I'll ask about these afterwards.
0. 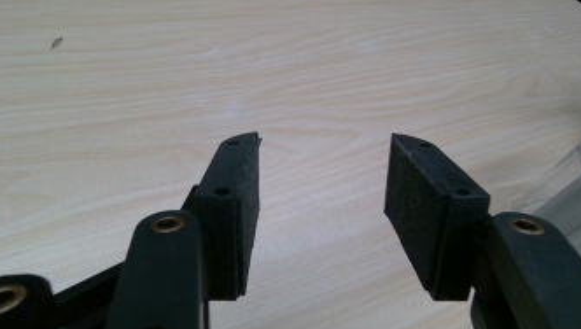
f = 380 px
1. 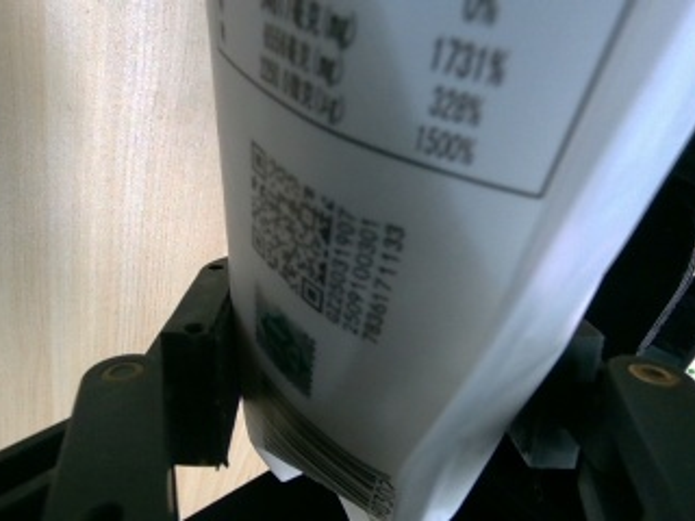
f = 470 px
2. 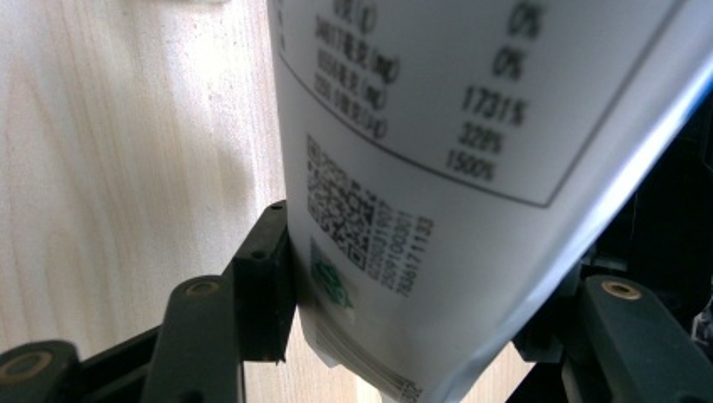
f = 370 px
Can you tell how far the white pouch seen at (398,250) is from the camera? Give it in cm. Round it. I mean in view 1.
~5 centimetres.
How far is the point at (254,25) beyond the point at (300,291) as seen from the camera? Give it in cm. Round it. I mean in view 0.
~15 centimetres.
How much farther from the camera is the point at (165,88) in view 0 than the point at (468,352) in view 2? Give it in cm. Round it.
21 centimetres.
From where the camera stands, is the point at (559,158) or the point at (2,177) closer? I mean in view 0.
The point at (2,177).
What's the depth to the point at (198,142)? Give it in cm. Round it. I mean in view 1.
~20 centimetres.
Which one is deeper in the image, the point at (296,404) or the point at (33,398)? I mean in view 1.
The point at (33,398).
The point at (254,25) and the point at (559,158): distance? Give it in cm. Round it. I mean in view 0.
~29 centimetres.
